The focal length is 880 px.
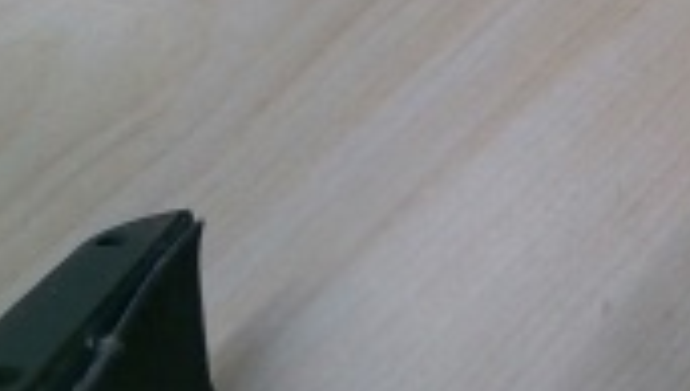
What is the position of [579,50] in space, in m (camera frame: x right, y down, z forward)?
(0.038, -0.023, 0.138)

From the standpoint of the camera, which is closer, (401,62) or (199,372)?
(199,372)

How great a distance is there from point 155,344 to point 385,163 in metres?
0.055

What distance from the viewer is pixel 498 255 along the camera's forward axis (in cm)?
12.1

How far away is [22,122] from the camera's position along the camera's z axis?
13.8 cm

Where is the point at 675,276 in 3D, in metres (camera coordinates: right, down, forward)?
(0.046, 0.011, 0.118)

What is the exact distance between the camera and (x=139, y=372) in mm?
81

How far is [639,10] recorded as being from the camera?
0.141m

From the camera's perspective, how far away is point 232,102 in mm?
137

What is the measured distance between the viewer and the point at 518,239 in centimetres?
12.2

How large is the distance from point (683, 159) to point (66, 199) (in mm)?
91

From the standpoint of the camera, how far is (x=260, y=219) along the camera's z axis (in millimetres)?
127

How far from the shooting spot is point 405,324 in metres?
0.118

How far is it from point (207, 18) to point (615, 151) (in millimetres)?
69

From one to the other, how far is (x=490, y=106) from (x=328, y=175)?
27 mm

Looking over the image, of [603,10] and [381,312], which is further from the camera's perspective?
[603,10]

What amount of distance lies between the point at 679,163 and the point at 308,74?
58 millimetres

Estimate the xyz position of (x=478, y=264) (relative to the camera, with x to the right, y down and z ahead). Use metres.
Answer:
(0.019, 0.010, 0.121)

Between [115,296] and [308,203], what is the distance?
2.01 inches

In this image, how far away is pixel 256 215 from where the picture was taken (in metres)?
0.127
